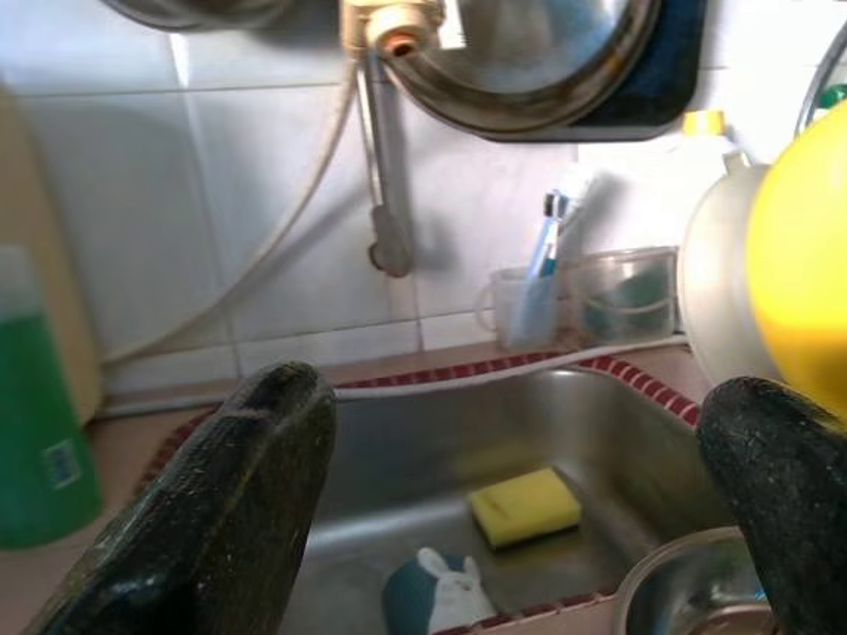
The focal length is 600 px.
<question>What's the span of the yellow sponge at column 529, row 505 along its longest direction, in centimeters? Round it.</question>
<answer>10 centimeters end to end.</answer>
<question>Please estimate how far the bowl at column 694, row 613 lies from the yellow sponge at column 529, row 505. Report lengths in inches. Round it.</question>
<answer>About 13 inches, straight-line.</answer>
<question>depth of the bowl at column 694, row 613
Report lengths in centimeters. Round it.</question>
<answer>Roughly 26 centimeters.</answer>
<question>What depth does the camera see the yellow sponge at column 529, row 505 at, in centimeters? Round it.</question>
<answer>I'd say 59 centimeters.</answer>
